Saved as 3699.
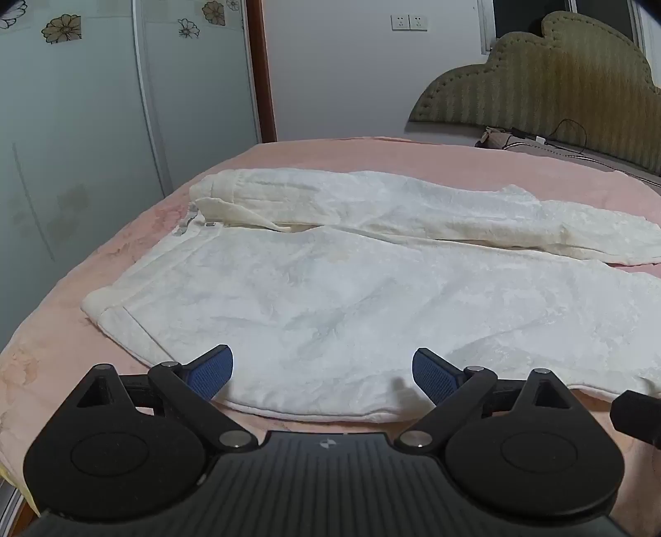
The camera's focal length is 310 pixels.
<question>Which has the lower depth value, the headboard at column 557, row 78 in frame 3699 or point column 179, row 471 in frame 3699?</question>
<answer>point column 179, row 471 in frame 3699</answer>
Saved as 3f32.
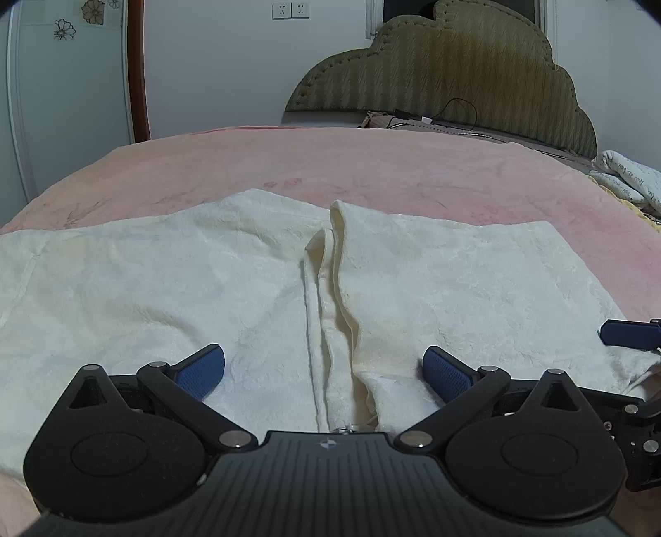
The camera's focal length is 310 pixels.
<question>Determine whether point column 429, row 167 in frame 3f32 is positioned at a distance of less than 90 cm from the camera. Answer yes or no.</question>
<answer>yes</answer>
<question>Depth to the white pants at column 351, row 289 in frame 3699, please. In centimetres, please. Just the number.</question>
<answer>25</answer>
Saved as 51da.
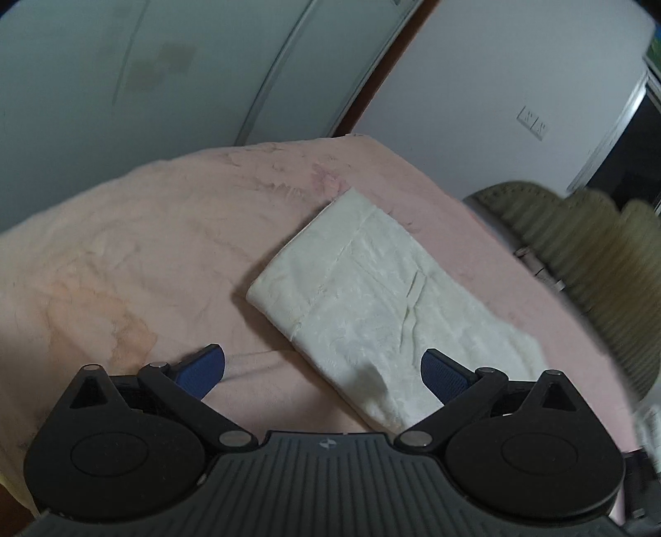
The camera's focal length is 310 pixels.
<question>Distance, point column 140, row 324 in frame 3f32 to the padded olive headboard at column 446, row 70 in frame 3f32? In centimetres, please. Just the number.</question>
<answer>167</answer>
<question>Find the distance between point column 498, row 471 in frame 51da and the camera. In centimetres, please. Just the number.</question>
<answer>5</answer>
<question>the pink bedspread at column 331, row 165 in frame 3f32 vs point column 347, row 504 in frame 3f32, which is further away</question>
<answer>pink bedspread at column 331, row 165 in frame 3f32</answer>
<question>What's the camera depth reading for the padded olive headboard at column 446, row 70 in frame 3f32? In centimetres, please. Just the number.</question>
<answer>123</answer>
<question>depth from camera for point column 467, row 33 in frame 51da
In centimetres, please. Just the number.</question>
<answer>113</answer>
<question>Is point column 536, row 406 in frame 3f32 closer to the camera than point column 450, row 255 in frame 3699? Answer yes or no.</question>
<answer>yes</answer>
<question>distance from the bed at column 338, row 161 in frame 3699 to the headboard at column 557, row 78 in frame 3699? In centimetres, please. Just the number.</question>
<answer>142</answer>
